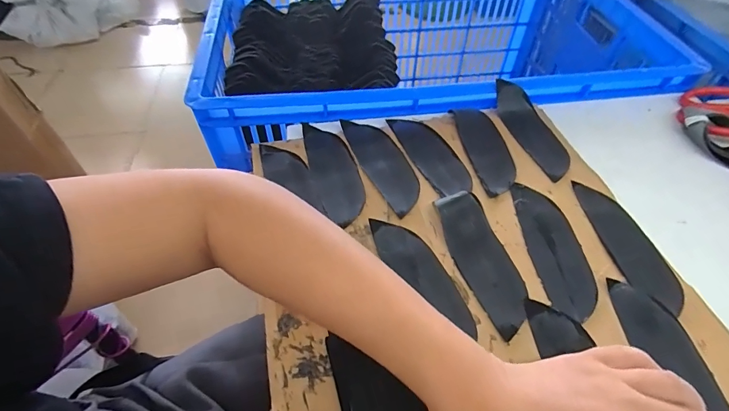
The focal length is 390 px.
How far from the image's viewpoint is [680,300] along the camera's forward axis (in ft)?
1.080

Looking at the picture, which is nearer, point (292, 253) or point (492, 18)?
point (292, 253)

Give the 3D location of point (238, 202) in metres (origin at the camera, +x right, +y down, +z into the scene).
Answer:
(-0.081, -0.002, 0.253)

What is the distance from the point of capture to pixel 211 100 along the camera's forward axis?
450 mm

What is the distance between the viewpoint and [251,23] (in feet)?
2.285

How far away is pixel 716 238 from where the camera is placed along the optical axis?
381mm

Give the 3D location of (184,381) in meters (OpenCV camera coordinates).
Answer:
(-0.195, 0.191, 0.428)

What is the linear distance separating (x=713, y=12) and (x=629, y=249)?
53.2 cm

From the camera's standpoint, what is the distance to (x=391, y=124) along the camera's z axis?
1.570 ft

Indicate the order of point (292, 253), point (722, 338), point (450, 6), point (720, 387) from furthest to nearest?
point (450, 6) → point (722, 338) → point (720, 387) → point (292, 253)

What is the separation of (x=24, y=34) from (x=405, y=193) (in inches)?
93.13

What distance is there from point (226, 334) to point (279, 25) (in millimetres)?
570

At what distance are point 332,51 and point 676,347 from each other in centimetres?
64.0

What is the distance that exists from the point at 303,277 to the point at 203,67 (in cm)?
37.8

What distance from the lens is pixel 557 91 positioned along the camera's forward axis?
0.515 m

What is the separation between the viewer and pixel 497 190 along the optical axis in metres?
0.404

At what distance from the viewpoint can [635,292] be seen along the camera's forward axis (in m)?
0.330

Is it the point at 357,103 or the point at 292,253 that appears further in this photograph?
the point at 357,103

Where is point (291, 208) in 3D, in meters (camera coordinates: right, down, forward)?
(-0.048, 0.002, 0.257)

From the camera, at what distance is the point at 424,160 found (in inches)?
16.89

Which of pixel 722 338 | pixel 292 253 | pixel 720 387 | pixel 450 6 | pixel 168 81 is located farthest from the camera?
pixel 168 81

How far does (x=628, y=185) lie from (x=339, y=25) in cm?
57.3

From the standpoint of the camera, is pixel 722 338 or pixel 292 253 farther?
pixel 722 338
